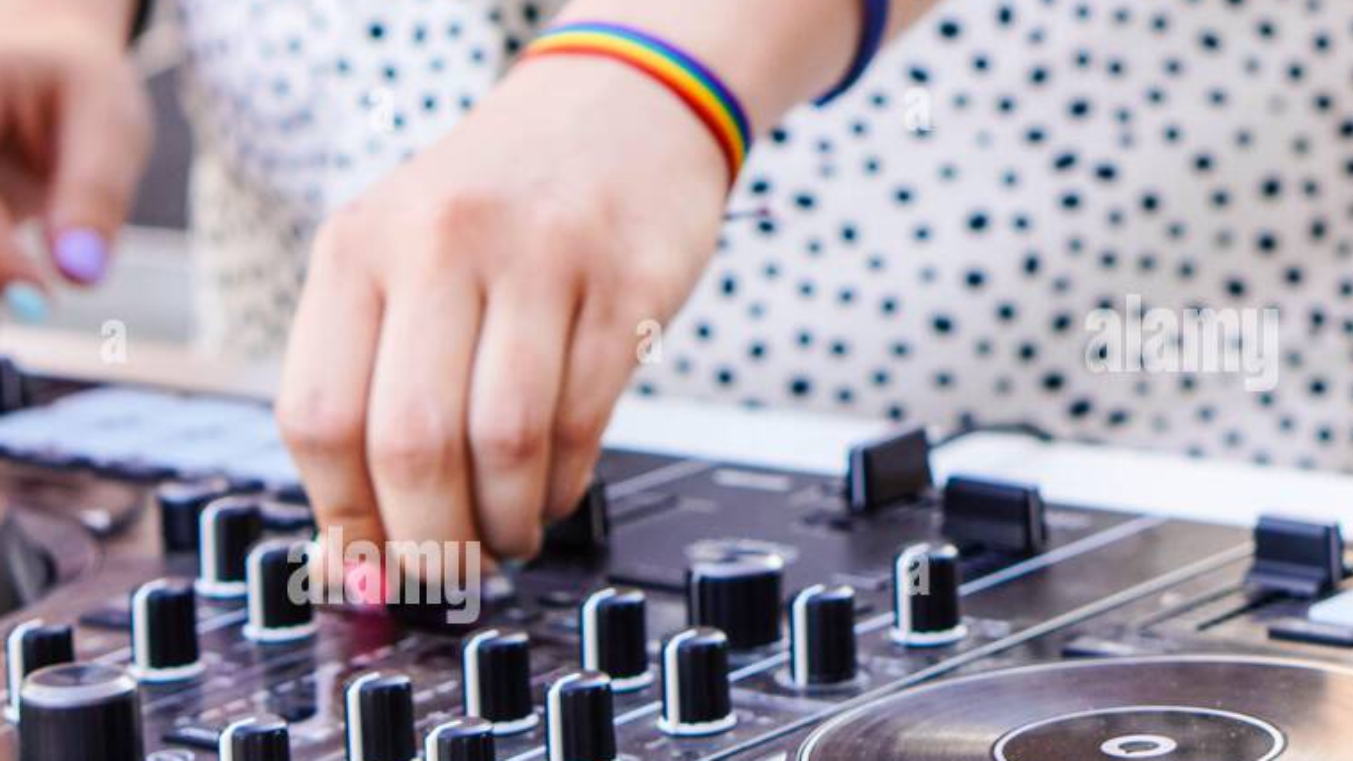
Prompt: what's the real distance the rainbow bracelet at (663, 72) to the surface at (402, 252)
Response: approximately 3.0in

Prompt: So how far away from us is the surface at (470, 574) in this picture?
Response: approximately 38.7in

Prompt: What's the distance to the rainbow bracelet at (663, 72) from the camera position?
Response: approximately 39.8in

